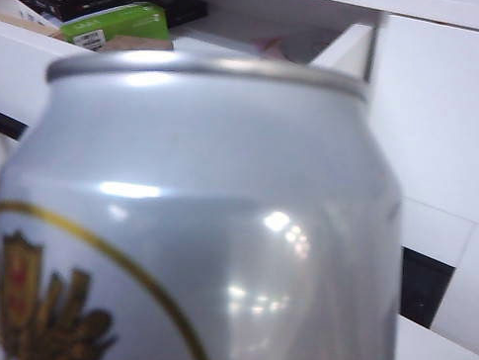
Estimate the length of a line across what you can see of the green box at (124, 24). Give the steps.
True span ≈ 12.3 cm
Opposite edges: (63, 34), (165, 19)
Apparent span = √((165 - 63)² + (34 - 19)²) = 103 px
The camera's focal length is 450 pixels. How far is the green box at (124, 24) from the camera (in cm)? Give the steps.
Distance = focal length · true span / apparent span = 450 · 12.3 / 103 = 53.7 cm
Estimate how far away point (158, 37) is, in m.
0.577
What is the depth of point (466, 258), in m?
0.482
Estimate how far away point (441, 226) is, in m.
0.477
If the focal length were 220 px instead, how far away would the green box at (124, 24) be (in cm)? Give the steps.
Distance = focal length · true span / apparent span = 220 · 12.3 / 103 = 26.3 cm
